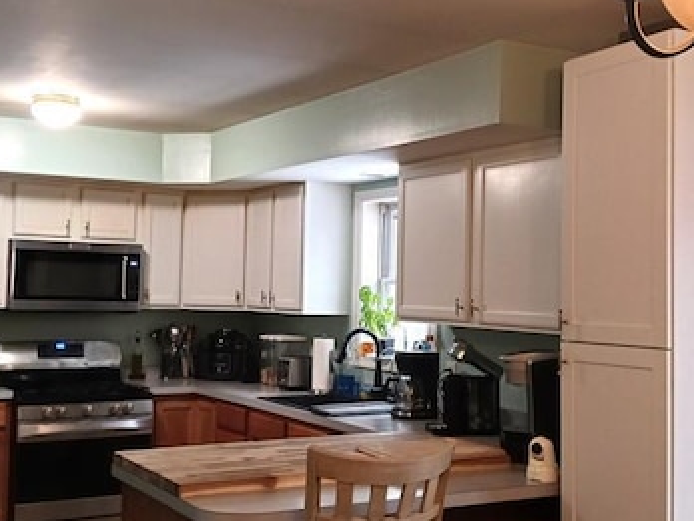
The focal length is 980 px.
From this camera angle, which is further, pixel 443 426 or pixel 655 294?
pixel 443 426

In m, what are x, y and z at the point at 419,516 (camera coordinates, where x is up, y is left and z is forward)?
(-0.68, -0.20, 2.64)

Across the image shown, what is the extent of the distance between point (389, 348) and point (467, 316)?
4.22 ft

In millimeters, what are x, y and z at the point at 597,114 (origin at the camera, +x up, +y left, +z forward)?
(449, -772, 2995)

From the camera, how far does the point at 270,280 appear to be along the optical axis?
5.75 meters

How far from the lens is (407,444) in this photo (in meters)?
3.20

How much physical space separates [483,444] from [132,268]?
9.21 ft

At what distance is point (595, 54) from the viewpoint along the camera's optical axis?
302 cm

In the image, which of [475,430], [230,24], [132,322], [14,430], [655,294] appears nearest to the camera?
[655,294]

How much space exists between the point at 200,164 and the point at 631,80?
3214 mm

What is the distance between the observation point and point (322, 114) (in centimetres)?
453

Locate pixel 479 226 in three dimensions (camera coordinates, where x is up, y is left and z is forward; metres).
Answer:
(0.14, -0.54, 3.98)

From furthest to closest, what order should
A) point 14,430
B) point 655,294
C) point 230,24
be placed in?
point 14,430, point 230,24, point 655,294

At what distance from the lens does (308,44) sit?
11.7 ft

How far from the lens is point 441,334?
4.78 metres

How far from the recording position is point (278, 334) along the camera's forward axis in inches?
246

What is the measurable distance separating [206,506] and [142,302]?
3.42m

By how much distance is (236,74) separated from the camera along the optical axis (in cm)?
407

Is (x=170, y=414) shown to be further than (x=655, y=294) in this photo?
Yes

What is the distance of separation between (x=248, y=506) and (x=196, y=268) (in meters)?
3.51

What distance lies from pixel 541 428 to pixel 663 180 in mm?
1060

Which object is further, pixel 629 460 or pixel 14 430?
pixel 14 430

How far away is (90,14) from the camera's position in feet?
10.6
